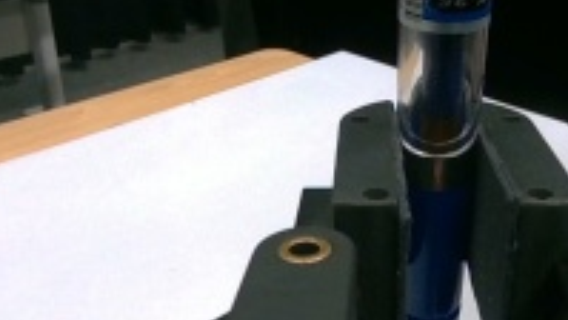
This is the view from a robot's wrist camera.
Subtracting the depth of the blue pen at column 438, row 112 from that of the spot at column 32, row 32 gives 1.70 meters.
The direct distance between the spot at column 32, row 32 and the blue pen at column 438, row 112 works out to 1.86 meters.
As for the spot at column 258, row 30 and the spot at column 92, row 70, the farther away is the spot at column 92, row 70.
